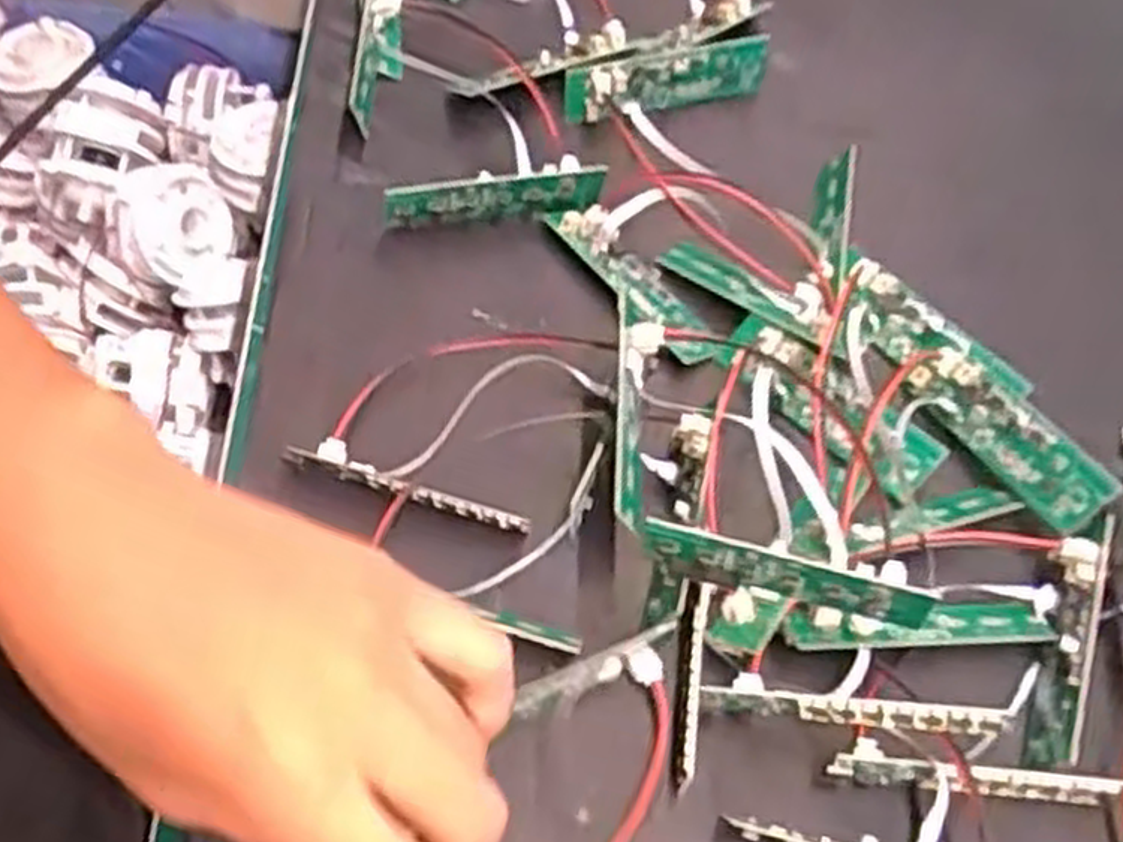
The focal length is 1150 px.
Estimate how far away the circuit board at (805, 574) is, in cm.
33.1
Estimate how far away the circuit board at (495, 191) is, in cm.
42.4
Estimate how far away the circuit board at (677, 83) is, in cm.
44.5
